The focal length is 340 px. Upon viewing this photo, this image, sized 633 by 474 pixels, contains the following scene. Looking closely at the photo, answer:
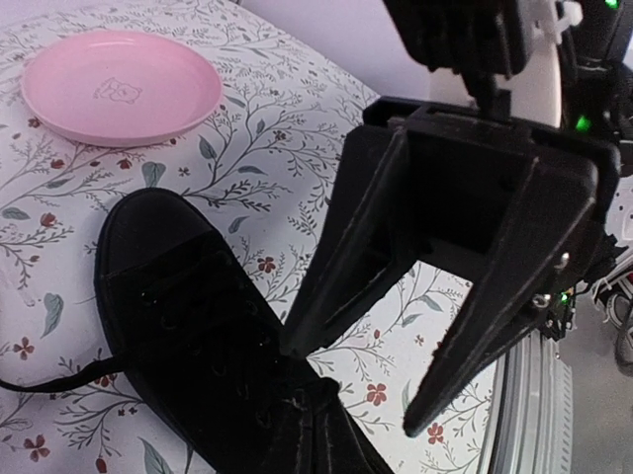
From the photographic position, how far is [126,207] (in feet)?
0.558

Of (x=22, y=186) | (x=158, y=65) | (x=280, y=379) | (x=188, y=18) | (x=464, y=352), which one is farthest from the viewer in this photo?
(x=188, y=18)

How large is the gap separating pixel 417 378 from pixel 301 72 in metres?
0.437

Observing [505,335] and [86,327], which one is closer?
[505,335]

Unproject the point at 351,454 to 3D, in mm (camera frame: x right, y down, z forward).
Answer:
(8, 47, 60)

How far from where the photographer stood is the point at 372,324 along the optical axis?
0.830 feet

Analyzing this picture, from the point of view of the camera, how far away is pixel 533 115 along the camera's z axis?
3.74 inches

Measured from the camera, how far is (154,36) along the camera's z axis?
310 mm

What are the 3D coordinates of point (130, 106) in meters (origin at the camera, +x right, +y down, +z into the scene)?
(-0.169, -0.116, 0.265)

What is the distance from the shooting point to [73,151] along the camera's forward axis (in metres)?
0.215

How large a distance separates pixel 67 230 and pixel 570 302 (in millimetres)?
658

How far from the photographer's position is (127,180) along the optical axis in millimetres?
226

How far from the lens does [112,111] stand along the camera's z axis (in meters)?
0.252

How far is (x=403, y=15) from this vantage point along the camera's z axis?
0.234 feet

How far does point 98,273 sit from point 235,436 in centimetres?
10.8

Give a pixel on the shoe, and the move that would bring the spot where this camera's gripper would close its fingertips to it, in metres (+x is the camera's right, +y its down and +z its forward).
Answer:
[188,326], offset (-0.059, -0.008, 0.053)

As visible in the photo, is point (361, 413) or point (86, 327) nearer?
point (86, 327)

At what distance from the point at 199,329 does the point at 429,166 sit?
0.395 feet
